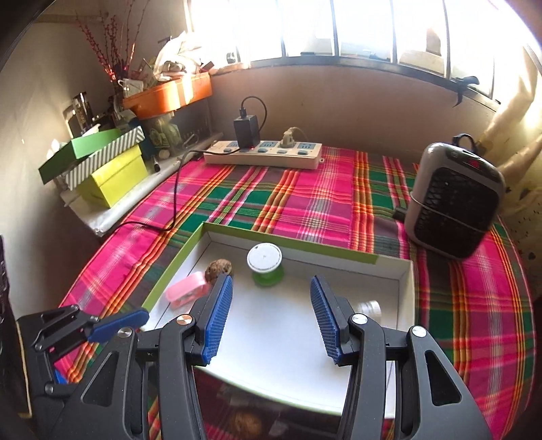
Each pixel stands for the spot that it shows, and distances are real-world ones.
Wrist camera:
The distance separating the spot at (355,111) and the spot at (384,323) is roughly 45.7 cm.
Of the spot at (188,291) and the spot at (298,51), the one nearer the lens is the spot at (188,291).
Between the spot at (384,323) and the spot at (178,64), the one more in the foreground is the spot at (384,323).
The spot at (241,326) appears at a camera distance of 18.2 cm.
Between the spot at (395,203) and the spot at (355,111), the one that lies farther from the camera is the spot at (355,111).
